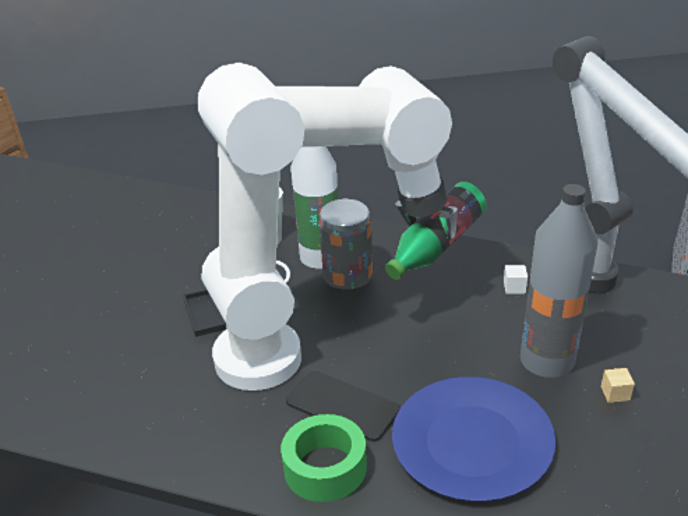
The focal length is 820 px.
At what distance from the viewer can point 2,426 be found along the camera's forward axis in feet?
3.973

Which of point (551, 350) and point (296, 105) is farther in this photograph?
point (551, 350)

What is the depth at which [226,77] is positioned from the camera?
1051 mm

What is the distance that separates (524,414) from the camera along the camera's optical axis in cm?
115.7

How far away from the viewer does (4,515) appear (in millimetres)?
2097

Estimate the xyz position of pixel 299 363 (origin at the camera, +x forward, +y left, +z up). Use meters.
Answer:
(1.272, 0.069, -0.164)

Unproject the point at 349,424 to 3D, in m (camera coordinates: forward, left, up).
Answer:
(1.112, -0.007, -0.229)

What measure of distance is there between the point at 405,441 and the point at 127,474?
1.246 feet

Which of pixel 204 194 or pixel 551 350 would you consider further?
pixel 204 194

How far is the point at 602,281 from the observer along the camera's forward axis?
4.498 ft

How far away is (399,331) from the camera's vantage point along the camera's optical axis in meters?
1.335

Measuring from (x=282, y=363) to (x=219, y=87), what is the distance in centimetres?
41.9

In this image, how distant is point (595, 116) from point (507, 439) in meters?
0.526

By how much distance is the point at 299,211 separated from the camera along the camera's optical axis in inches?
56.24

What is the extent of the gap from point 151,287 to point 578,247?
750 mm

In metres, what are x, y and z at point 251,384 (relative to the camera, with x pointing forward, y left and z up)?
(1.229, 0.137, -0.189)

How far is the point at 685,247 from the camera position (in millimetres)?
2423

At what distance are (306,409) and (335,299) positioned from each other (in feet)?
0.877

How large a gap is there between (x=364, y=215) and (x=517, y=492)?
0.537 meters

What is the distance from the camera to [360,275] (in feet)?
4.629

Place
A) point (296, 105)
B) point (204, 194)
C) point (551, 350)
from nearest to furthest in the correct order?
point (296, 105) < point (551, 350) < point (204, 194)

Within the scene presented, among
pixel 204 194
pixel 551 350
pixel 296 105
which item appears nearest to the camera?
pixel 296 105
